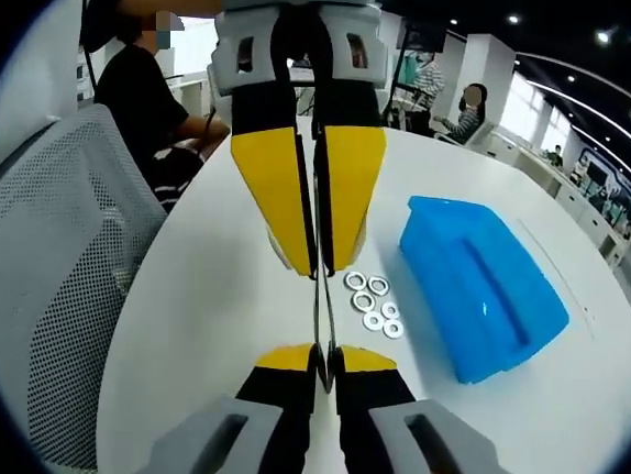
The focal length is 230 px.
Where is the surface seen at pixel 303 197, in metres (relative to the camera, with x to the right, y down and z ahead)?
(-0.004, -0.012, 0.069)

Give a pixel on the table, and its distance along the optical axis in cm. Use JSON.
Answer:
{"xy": [185, 304], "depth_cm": 14.9}

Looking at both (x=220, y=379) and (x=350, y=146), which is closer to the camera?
(x=350, y=146)

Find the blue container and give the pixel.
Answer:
(491,324)

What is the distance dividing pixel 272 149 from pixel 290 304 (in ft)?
0.41

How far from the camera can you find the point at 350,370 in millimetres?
79

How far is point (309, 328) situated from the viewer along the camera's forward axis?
0.15 m

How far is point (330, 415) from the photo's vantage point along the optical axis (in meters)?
0.11

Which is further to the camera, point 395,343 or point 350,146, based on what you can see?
point 395,343

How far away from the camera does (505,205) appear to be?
36.7 centimetres

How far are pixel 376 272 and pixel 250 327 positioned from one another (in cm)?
11.5

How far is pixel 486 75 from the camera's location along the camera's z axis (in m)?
2.32

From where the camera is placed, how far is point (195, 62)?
302.0 centimetres

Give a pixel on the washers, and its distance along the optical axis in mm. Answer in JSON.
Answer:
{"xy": [371, 304], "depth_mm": 170}

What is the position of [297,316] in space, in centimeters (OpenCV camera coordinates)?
(-1.3, 5.6, 15.7)

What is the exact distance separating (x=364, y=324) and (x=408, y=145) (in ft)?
1.71

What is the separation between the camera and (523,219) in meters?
0.34

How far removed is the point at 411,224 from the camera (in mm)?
199

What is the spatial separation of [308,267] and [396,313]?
124 millimetres

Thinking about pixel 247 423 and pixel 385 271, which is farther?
pixel 385 271

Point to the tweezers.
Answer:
(332,322)
